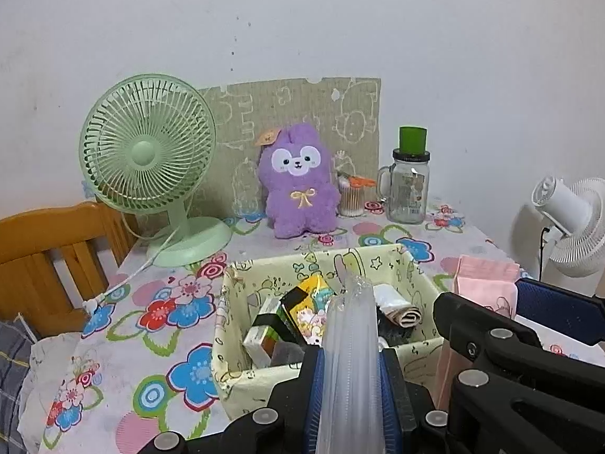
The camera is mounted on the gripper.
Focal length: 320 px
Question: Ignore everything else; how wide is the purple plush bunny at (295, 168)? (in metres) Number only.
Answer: 0.120

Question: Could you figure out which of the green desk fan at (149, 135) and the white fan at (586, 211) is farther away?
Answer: white fan

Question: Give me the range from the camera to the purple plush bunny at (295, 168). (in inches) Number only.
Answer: 21.7

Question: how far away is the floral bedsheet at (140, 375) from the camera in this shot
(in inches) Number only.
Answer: 12.0

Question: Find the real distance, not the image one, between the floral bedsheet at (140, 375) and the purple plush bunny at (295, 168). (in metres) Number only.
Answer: 0.418

